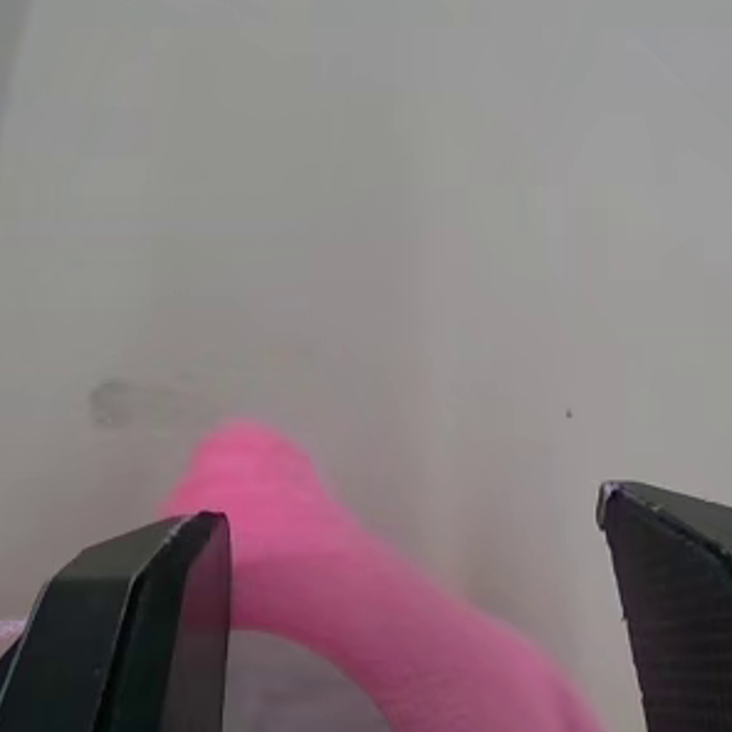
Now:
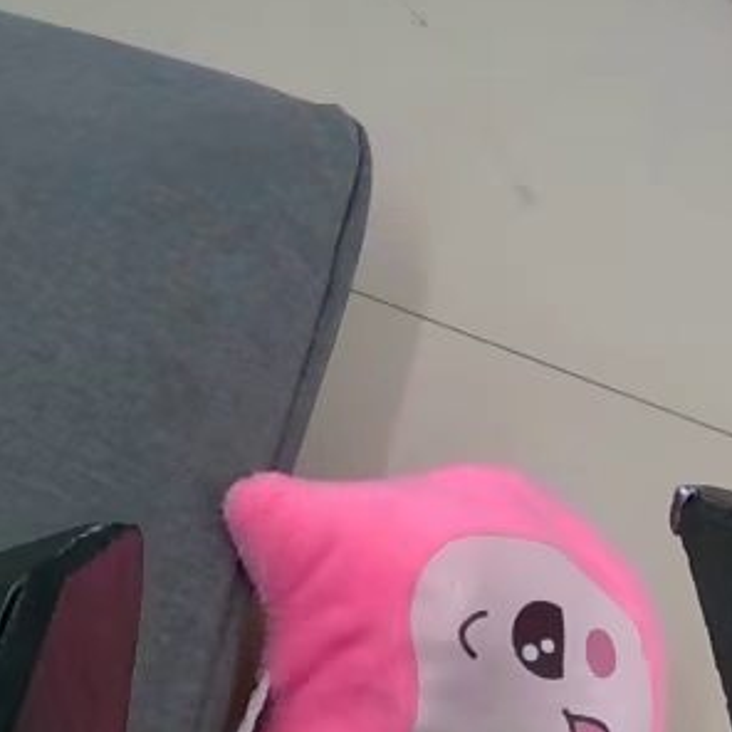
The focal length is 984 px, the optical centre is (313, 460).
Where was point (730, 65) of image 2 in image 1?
out of view
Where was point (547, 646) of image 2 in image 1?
moved
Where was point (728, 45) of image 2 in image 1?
out of view
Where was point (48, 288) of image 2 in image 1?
out of view
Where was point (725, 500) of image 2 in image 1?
on the gripper
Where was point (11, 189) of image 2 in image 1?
out of view
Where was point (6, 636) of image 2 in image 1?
on the gripper
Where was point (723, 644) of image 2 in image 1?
on the gripper
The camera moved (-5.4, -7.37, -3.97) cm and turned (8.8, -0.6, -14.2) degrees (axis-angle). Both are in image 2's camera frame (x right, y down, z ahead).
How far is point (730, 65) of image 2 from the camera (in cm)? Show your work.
Match in image 1: out of view, so can't triangulate
Depth ≈ 42.4 cm
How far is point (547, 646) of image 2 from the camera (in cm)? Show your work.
Match in image 1: it moved, so can't triangulate
Depth ≈ 17.5 cm
